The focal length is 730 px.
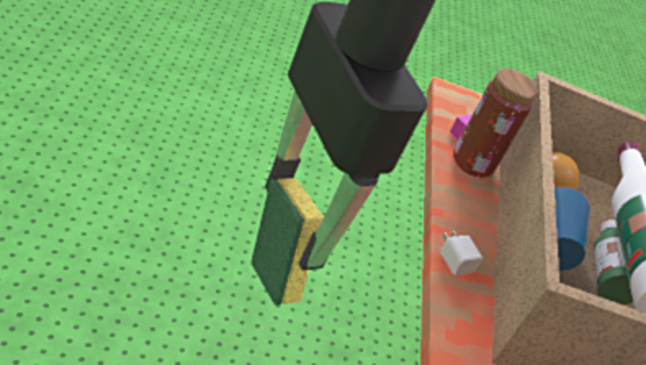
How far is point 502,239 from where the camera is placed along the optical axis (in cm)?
82.6

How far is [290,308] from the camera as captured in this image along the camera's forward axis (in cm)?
169.7

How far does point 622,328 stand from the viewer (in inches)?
25.36

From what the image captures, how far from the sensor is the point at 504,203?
874mm

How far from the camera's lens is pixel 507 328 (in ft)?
2.297

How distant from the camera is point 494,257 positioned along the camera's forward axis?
2.710 ft

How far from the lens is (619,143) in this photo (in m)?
0.960

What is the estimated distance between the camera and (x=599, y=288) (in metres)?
0.805
